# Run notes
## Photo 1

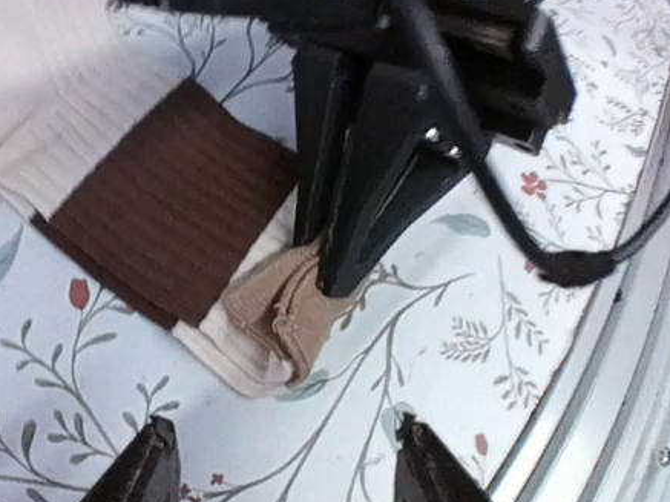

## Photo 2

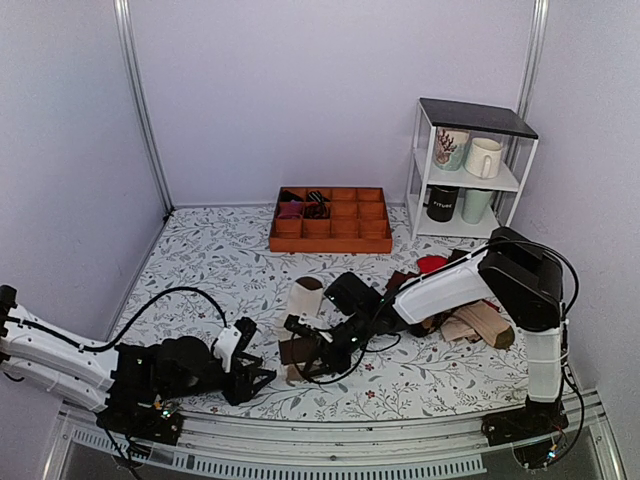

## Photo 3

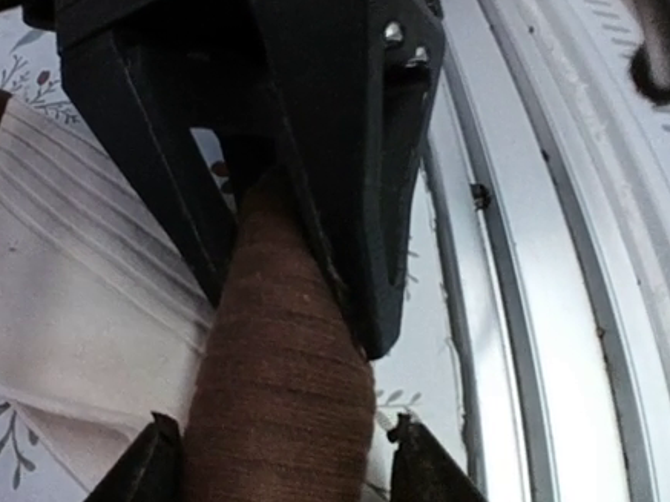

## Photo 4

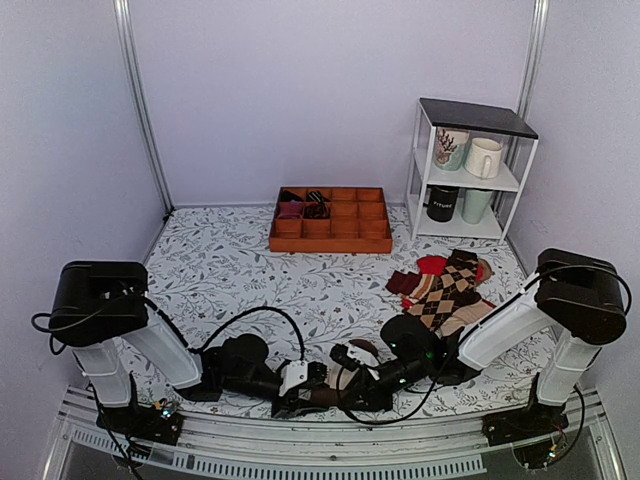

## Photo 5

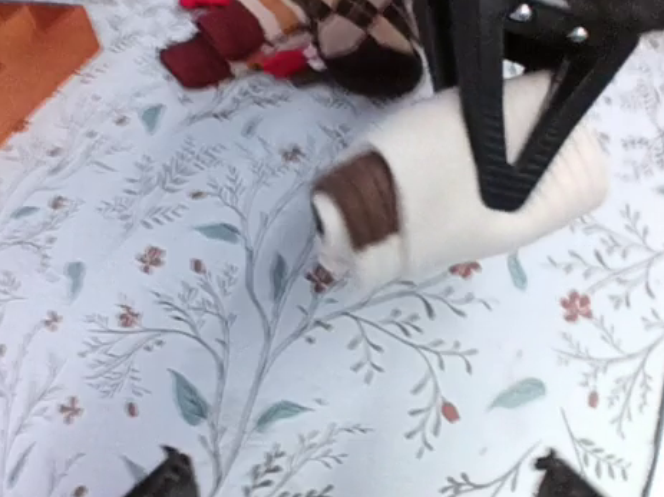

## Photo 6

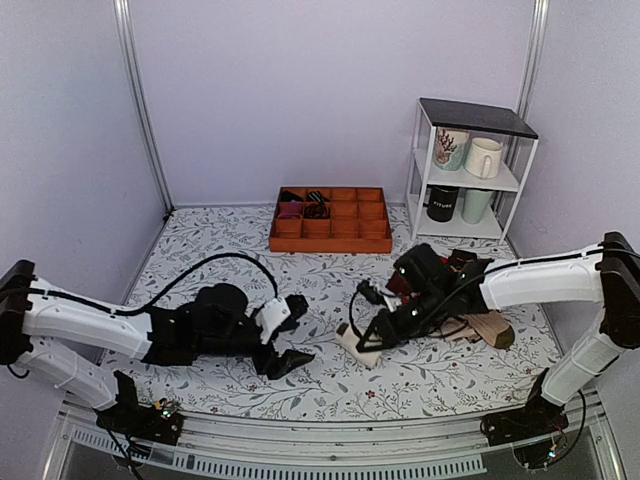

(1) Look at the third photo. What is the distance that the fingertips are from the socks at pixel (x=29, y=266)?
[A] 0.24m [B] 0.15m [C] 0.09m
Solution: [C] 0.09m
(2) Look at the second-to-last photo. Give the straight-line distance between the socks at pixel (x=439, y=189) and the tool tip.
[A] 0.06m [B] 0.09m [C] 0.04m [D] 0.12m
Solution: [B] 0.09m
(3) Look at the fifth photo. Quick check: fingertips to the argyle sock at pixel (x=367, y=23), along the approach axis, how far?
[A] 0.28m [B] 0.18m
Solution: [A] 0.28m
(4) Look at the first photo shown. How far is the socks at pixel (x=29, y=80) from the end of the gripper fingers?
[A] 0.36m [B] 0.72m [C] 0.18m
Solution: [C] 0.18m
